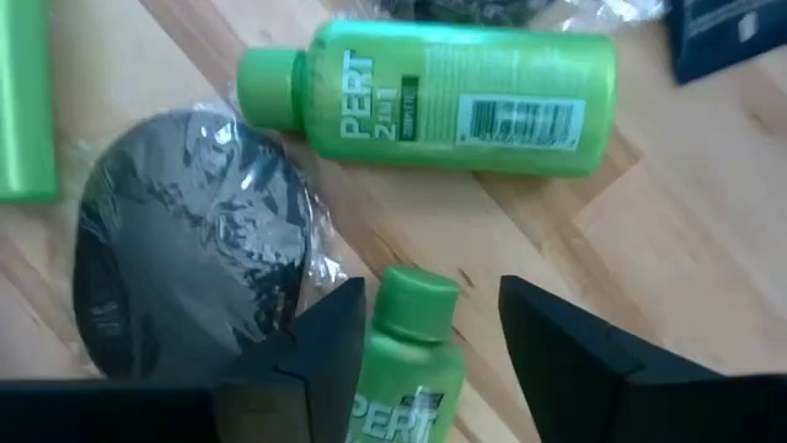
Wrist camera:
| gripper-frame offset to the small green bottle at (406,357) | left: 0.9 centimeters, then down: 1.5 centimeters, then back: 0.9 centimeters |
| pre-approach end effector alignment for the larger green bottle at (444,91) | right: 0.1 centimeters, then up: 5.1 centimeters |
| the larger green bottle at (444,91) forward separation from the gripper tips along the tool axis | 1.3 centimeters |
